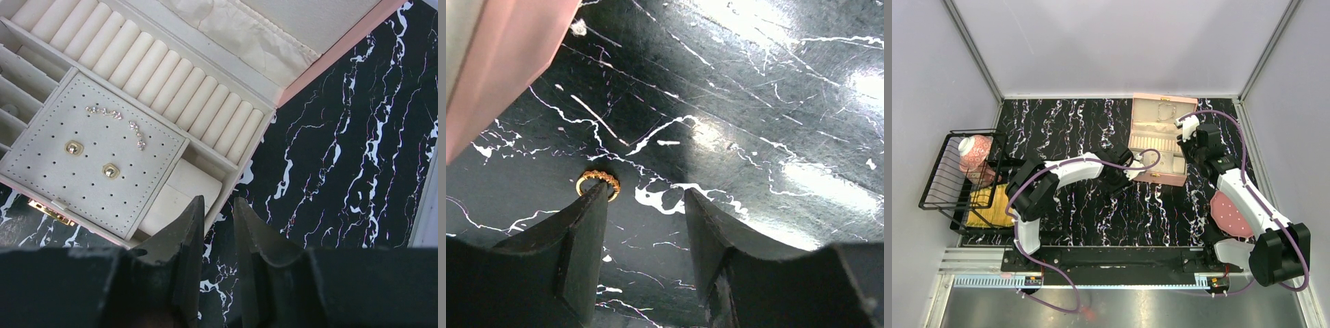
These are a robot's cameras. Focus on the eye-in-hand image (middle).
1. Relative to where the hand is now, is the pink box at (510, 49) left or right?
left
